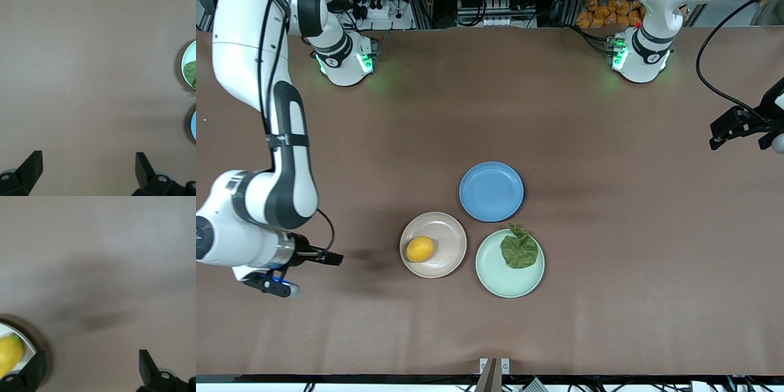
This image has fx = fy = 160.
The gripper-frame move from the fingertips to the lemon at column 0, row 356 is 0.17 metres to the left, 0.07 metres down and 0.11 metres forward.
